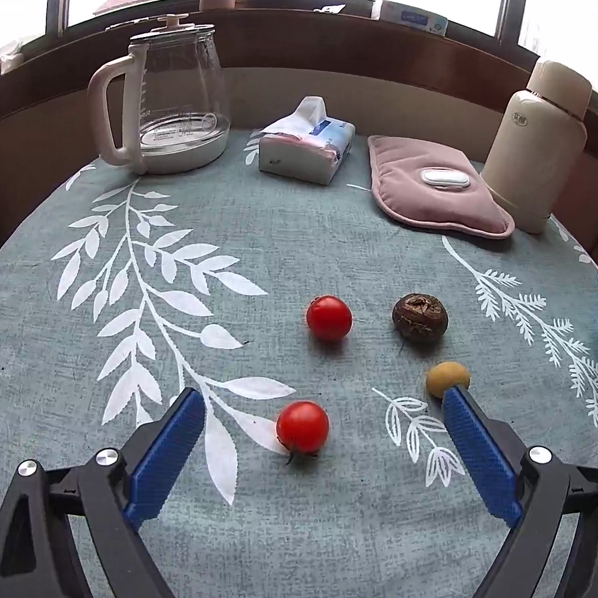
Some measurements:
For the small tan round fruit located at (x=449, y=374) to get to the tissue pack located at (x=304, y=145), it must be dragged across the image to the left.
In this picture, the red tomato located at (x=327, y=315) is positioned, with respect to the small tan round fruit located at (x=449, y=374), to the left.
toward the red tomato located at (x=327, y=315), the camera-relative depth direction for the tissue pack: closer
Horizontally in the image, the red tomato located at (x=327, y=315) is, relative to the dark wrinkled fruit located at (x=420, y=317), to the left.
